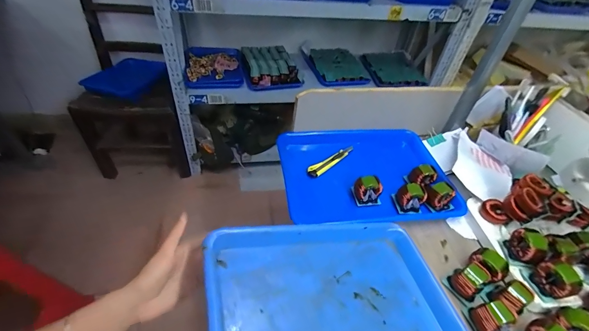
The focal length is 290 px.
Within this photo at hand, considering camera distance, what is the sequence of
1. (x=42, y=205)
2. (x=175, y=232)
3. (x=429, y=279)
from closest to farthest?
1. (x=175, y=232)
2. (x=429, y=279)
3. (x=42, y=205)

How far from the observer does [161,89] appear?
1311 mm

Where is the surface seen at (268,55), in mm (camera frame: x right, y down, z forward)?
(-128, -541, 1421)

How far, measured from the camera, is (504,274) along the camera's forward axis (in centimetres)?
43.3

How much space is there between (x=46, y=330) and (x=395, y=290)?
436mm

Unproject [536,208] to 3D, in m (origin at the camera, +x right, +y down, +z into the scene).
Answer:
(0.397, 0.070, 0.475)

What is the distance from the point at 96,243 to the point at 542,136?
1.880 m

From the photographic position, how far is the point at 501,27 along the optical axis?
1.775ft

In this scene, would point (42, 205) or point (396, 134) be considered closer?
point (396, 134)

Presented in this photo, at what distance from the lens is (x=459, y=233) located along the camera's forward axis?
0.527 meters

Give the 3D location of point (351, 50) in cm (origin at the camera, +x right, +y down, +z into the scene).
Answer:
(32.5, -65.7, 165.0)

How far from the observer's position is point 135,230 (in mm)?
1556

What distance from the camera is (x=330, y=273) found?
1.339 ft

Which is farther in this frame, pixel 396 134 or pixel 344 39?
pixel 344 39

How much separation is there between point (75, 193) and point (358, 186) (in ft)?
5.296

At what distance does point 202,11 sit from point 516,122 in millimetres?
1018

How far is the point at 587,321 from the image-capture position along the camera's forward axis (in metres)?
0.382

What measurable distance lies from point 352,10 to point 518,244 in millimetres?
1045

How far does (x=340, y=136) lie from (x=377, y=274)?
329 millimetres

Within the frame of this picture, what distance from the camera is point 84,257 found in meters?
1.492

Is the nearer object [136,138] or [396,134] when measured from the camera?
[396,134]

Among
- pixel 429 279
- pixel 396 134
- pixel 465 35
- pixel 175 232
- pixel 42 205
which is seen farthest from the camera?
pixel 42 205

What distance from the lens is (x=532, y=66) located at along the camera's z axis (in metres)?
1.615
